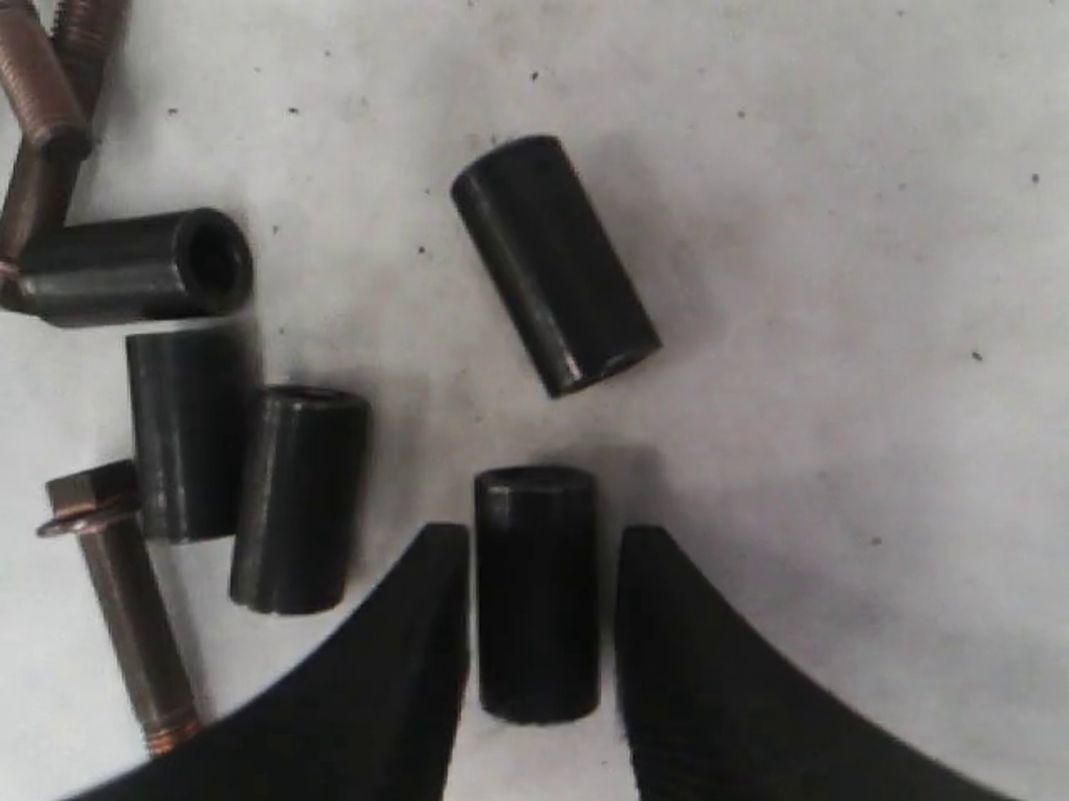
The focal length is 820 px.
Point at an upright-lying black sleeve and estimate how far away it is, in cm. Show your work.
Location: (535, 591)
Edges: (476, 595), (598, 595)
Span in the image = 598 - 476 = 122 px
Actual span: about 1.7 cm
Depth = focal length * actual span / span in the image = 820 * 1.7 / 122 = 11.4 cm
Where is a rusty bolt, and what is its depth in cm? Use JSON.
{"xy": [126, 609], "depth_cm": 14.1}
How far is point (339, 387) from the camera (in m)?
0.14
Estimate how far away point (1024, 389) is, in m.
0.11
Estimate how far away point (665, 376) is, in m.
0.12
